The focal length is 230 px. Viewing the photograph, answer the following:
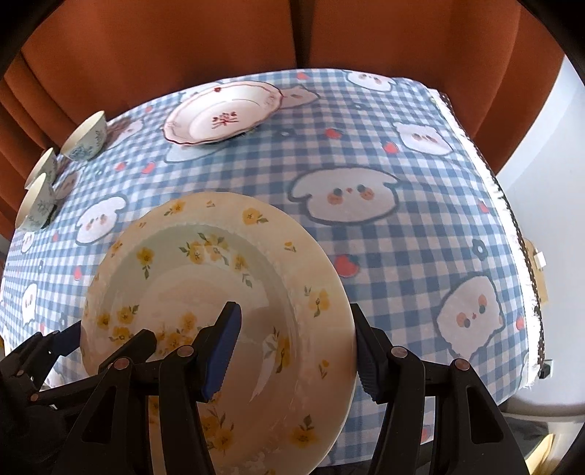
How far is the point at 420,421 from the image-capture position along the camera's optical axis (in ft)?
0.137

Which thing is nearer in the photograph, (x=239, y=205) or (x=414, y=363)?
(x=414, y=363)

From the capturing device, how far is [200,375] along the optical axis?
0.215ft

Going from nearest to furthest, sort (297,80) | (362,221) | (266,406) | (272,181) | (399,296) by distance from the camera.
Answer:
(266,406) → (399,296) → (362,221) → (272,181) → (297,80)

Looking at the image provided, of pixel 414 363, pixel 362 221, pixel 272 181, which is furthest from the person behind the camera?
pixel 272 181

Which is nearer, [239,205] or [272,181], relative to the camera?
[239,205]

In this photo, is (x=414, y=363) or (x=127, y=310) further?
(x=127, y=310)

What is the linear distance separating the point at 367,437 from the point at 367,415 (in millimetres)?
23

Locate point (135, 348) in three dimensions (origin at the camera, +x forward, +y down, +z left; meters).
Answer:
(0.105, 0.060, 0.096)

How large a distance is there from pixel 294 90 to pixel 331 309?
0.390m

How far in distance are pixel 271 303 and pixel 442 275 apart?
17.7 cm

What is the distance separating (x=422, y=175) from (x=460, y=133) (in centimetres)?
18.4

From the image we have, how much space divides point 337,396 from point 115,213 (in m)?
0.326

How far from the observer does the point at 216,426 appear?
0.100 metres

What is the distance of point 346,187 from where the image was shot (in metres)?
0.232

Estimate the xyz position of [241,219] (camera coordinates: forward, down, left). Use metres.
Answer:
(0.131, -0.019, 0.029)

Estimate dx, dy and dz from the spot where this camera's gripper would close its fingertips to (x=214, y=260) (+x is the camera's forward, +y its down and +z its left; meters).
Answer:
(0.014, -0.030, 0.052)

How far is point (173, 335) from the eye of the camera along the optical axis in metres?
0.133

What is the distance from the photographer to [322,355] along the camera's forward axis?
0.092 meters

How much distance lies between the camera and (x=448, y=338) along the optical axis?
0.164 metres

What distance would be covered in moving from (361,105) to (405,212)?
218mm

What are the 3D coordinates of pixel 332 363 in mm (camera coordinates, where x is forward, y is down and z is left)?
(89, 49, -18)

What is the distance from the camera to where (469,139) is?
0.272 m

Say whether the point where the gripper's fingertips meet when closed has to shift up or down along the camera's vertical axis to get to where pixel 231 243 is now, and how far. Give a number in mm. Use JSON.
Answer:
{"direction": "up", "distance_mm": 41}

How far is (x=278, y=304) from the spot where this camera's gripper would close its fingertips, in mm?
17

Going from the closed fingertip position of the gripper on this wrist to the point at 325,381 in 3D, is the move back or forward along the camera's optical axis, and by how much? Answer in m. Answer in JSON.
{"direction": "back", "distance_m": 0.043}

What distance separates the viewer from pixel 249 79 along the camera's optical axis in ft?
1.118
